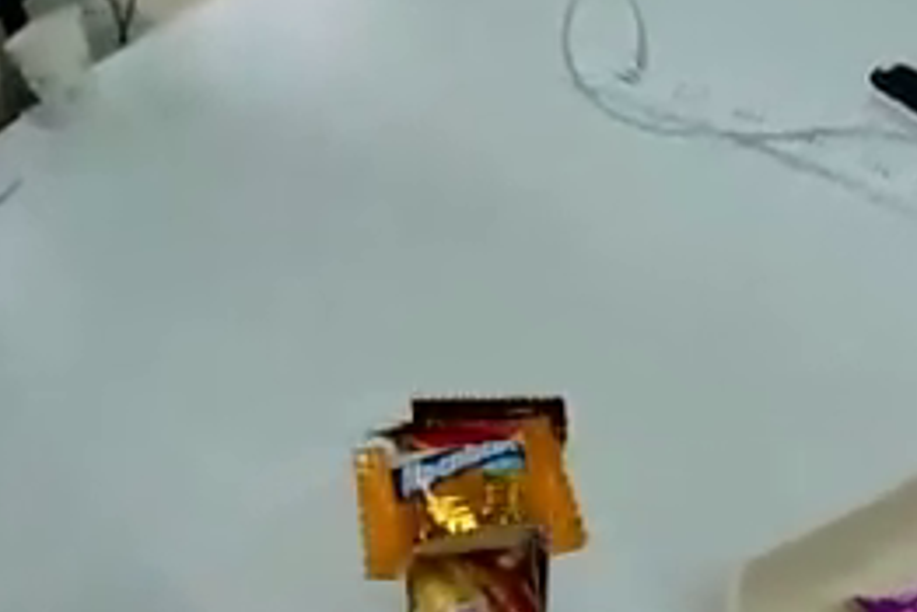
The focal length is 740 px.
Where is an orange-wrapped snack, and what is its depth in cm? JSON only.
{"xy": [463, 470], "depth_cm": 13.6}
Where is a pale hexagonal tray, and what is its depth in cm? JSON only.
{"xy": [894, 536], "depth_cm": 22.0}
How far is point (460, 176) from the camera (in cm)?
40.1
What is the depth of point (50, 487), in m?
0.299
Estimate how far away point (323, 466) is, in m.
0.290
